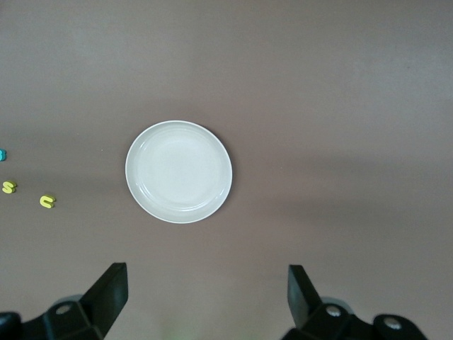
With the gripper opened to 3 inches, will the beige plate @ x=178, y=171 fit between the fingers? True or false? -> false
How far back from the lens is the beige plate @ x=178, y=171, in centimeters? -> about 53 centimeters
